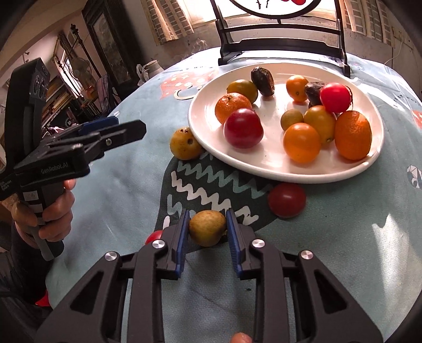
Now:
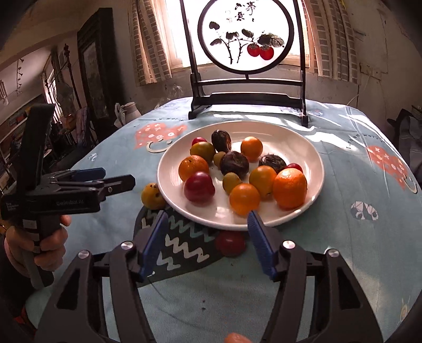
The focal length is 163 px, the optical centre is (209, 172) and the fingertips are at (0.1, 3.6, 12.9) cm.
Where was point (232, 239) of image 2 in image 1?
[291, 195]
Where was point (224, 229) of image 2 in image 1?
[280, 180]
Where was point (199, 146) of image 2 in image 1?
[237, 84]
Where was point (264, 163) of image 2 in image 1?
[320, 103]
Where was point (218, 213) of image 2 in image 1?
[269, 161]
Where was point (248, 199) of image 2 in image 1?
[307, 143]
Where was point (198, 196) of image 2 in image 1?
[242, 139]
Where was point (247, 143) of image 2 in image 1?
[294, 82]
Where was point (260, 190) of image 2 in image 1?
[320, 133]
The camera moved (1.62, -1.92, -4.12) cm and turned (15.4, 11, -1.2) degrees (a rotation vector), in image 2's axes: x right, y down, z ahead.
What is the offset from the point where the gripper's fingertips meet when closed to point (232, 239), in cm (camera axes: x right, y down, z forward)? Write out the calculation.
In image 1: (291, 195)
Lens distortion: too large to triangulate
Depth ≈ 14.8 cm
Right of the camera ≈ 2.3 cm
Down from the camera ≈ 6.6 cm
Offset = (right, down, depth) - fingertips = (2.3, 6.6, 14.8) - (0.1, 3.6, 12.9) = (2.2, 3.0, 1.9) cm
Between the fingers? no
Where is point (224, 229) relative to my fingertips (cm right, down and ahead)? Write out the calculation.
In image 1: (280, 180)
Lens distortion: too large to triangulate
Depth ≈ 15.0 cm
Right of the camera ≈ 1.5 cm
Down from the camera ≈ 5.6 cm
Offset = (right, down, depth) - fingertips = (1.5, 5.6, 15.0) - (0.1, 3.6, 12.9) = (1.4, 2.0, 2.1) cm
Between the fingers? no
